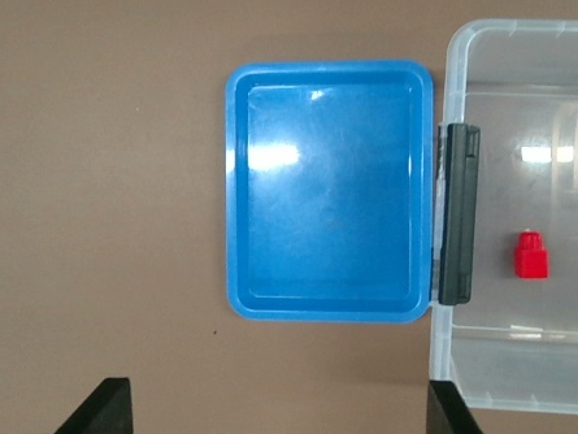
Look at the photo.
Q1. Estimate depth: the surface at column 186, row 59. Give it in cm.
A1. 68.1 centimeters

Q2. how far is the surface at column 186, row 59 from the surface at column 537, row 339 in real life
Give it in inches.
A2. 23.4 inches

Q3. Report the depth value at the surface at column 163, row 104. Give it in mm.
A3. 688 millimeters

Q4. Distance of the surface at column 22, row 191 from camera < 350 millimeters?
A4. No

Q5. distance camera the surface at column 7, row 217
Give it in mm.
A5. 723 millimeters

